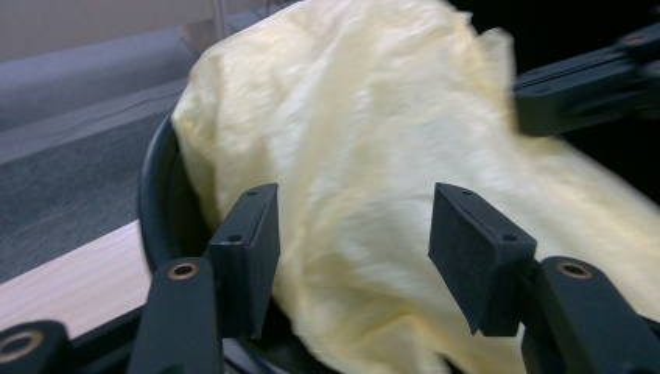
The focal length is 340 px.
Tell me the distance between the camera and the point at (22, 105). I need it in inches. A rough figure will do.
Approximately 59 inches
Camera distance of the point at (10, 209)? I need it in inches. A rough figure will do.
Approximately 45 inches
Could you check which is nearer to the camera, the point at (53, 56) or the point at (332, 33)?
The point at (332, 33)
please estimate depth for the bag at (374, 156)
I need it in inches. A rough figure will do.
Approximately 7 inches
